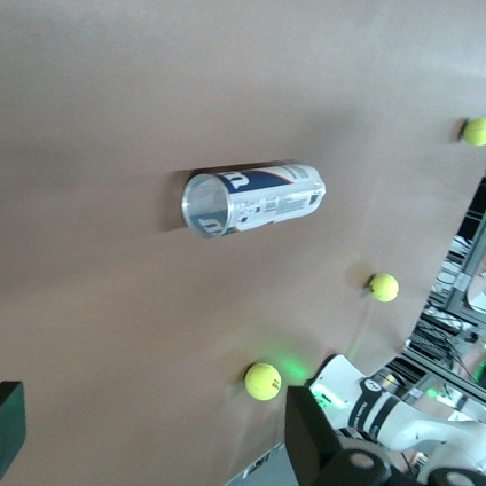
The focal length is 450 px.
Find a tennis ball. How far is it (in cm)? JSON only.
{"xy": [263, 379], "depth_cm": 81.2}
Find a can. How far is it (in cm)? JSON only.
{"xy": [224, 203], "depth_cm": 50.0}
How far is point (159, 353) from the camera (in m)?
0.631
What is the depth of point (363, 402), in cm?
103.8
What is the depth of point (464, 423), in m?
0.973
